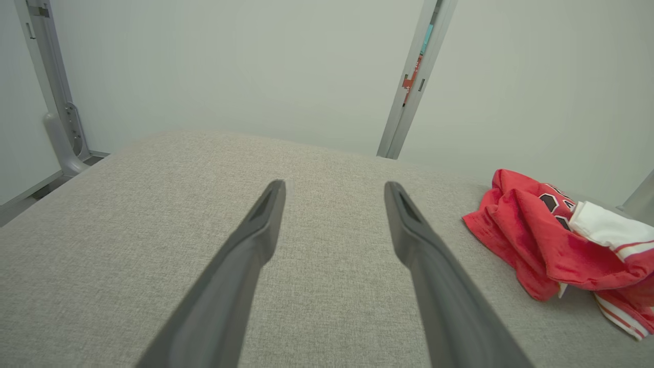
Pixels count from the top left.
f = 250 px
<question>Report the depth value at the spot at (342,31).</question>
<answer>Close to 0.647 m.</answer>
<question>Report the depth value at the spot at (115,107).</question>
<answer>Close to 0.743 m.</answer>
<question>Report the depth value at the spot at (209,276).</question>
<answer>Close to 0.064 m.</answer>
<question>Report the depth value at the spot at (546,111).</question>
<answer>Close to 0.747 m.</answer>
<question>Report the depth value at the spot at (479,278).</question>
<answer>Close to 0.260 m.</answer>
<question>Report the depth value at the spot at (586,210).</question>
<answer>Close to 0.247 m.</answer>
